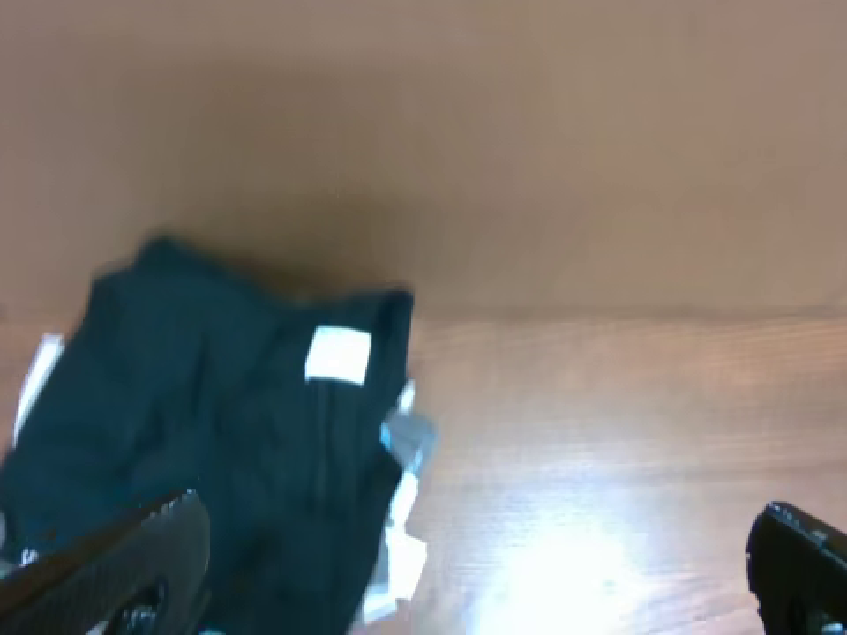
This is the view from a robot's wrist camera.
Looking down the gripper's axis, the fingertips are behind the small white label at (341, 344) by 0.233 m.
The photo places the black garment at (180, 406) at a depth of 0.341 m.
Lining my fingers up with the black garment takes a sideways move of 0.180 m left.
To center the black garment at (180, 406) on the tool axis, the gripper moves 0.180 m left and 0.125 m down.
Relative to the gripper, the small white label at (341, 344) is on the left.
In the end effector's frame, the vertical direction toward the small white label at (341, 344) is down.
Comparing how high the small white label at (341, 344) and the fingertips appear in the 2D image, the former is higher.
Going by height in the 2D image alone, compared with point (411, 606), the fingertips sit higher.
